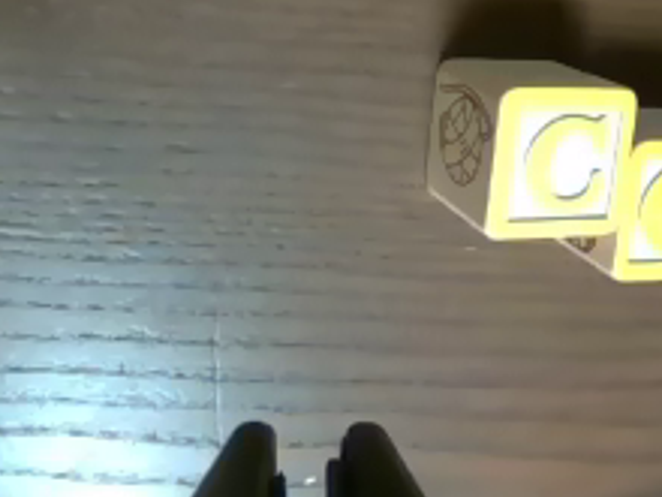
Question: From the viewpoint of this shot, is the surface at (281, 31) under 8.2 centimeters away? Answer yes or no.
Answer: no

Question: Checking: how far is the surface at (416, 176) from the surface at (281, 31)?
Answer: about 4.5 centimeters

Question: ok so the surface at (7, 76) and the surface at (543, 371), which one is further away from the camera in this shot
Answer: the surface at (543, 371)

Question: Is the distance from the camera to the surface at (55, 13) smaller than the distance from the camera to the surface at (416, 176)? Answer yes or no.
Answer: yes

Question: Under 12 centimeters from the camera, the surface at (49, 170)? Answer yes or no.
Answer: no

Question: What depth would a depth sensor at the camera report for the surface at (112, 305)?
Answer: about 20.5 centimeters

